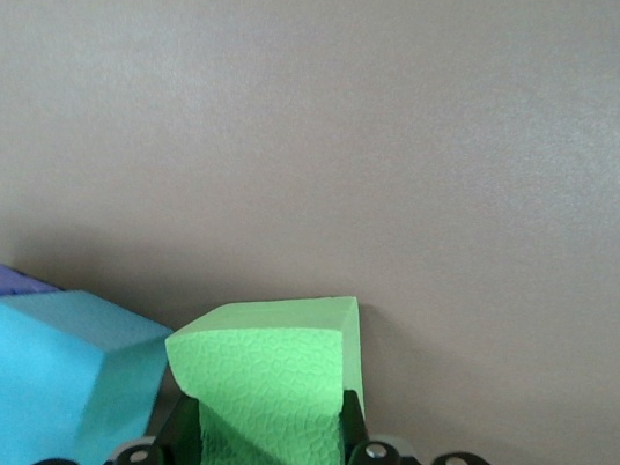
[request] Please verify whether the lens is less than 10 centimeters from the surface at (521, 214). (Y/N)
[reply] N
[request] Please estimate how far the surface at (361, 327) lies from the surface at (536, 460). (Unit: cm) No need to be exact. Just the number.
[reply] 9
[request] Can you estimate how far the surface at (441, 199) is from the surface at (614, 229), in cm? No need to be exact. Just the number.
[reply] 7
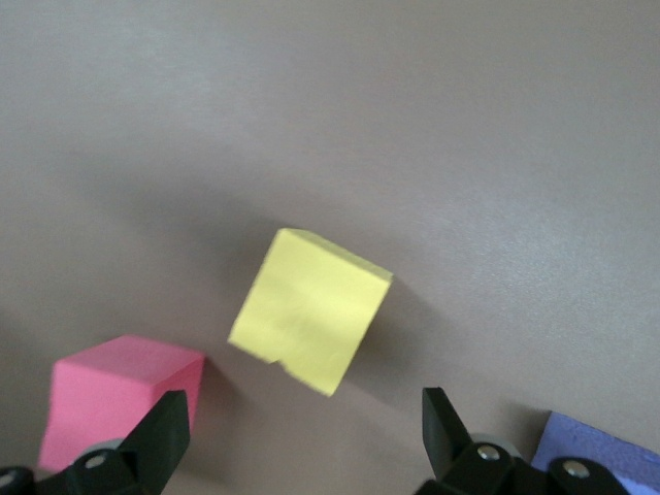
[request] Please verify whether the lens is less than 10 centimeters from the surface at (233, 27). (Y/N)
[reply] N
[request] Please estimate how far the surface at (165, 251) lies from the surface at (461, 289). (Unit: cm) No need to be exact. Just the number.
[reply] 19
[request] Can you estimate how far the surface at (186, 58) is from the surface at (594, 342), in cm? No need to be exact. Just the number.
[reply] 30
